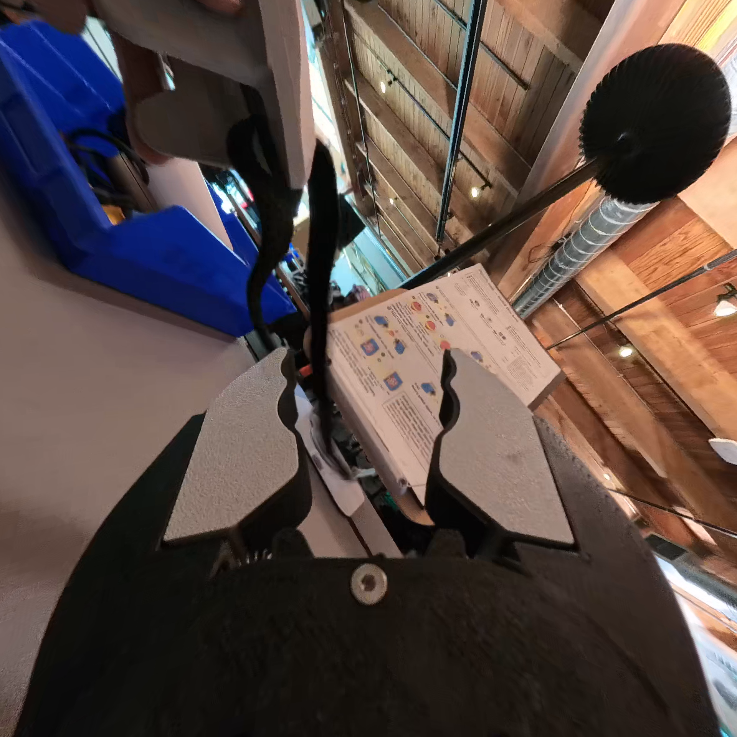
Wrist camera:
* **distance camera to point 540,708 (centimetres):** 4
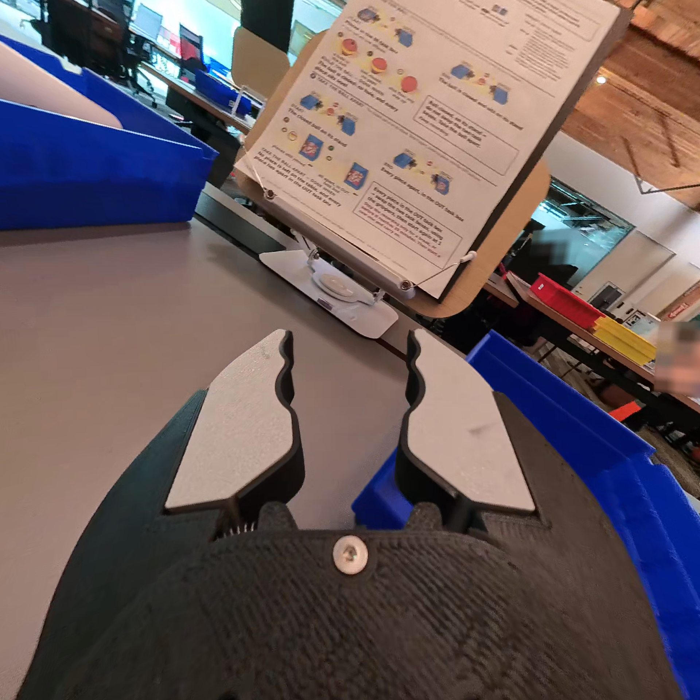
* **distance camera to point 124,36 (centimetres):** 248
